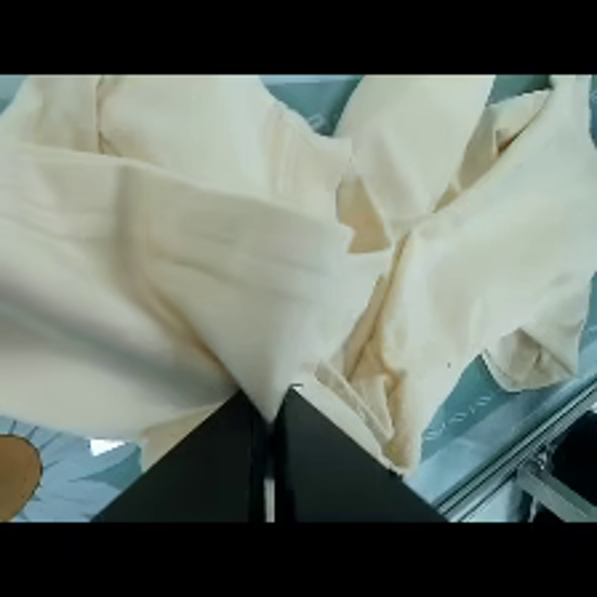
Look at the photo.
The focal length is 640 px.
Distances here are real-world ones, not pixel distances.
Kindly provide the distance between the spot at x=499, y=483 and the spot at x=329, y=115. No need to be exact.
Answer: 0.40 metres.
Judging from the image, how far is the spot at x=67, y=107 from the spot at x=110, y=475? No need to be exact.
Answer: 0.15 metres.
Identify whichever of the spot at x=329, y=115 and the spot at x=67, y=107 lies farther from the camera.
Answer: The spot at x=329, y=115.
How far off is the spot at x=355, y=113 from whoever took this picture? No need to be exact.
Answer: 0.31 metres.
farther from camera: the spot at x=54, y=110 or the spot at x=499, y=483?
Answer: The spot at x=499, y=483.
